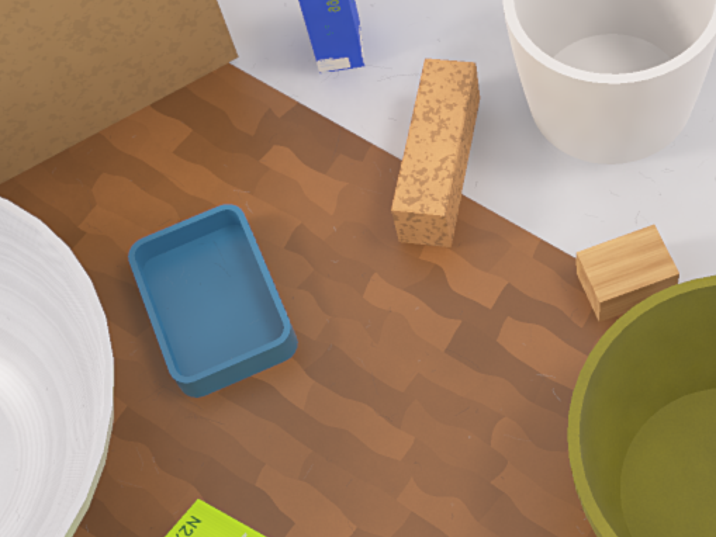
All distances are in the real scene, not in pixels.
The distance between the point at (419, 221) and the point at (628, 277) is 3.3 inches.
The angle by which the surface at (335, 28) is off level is 90°.
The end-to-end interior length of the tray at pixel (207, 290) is 2.5 inches.
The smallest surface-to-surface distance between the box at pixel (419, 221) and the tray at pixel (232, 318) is 2.1 inches.
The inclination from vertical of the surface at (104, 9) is 0°.
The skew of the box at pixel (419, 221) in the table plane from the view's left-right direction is 78°.
